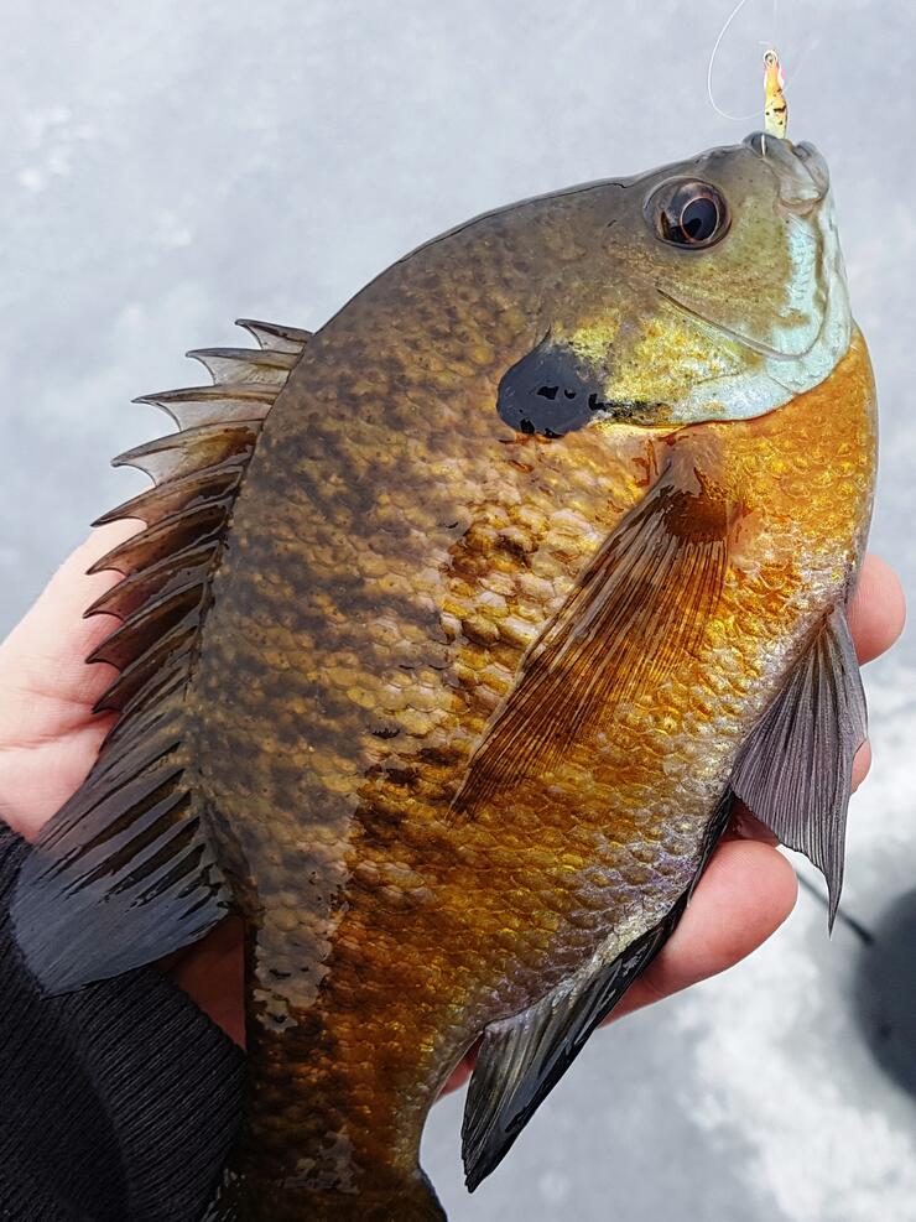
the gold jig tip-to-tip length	15 millimeters
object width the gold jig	3 millimeters
